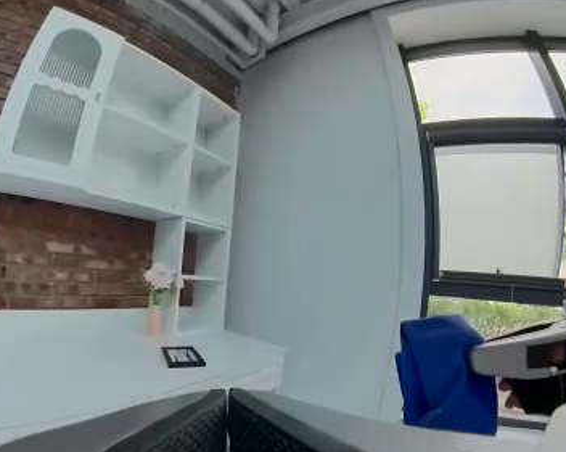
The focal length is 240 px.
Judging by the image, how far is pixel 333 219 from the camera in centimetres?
123.7

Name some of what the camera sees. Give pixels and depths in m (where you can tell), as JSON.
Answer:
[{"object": "cloth", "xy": [446, 373]}, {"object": "flower vase", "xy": [158, 309], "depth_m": 0.827}]

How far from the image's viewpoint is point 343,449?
0.052m

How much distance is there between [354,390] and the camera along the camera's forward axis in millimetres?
991

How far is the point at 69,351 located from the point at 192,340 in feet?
1.499

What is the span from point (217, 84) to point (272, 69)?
400mm

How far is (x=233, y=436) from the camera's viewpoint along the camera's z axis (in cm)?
7.9

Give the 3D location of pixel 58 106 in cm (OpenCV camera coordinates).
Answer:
(-64.7, -40.4, 52.4)

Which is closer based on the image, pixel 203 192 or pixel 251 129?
pixel 203 192

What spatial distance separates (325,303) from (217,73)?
170.1 cm

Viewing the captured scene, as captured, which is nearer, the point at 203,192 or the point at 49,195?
the point at 49,195

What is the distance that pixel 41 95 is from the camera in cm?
47.4

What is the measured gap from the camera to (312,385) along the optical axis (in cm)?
108.0

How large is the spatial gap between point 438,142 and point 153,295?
165.3 centimetres

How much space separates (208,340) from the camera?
34.64 inches

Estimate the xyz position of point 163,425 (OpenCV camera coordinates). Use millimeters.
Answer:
(-35, 63, 55)

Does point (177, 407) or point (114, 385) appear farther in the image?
point (114, 385)

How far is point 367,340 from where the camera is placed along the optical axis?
103.0 cm
